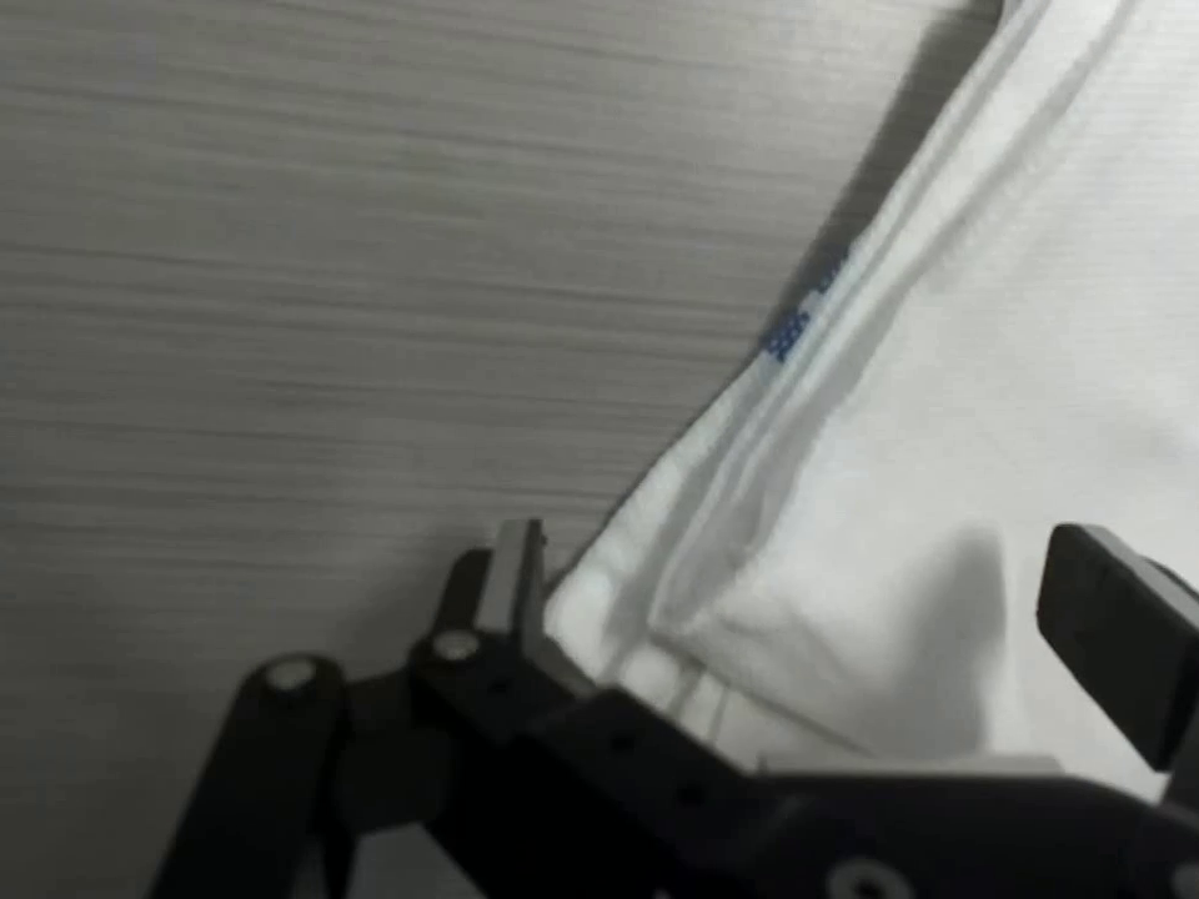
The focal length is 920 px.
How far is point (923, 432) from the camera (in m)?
0.16
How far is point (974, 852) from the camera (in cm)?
8.6
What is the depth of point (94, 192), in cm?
14.5
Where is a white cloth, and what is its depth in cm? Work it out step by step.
Location: (1107, 341)
Edges: (982, 59), (982, 749)
Size in pixels = 749 - 59 = 690 px
True size ≈ 12.6 cm
Depth = focal length · true size / size in pixels = 920 · 12.6 / 690 = 16.8 cm
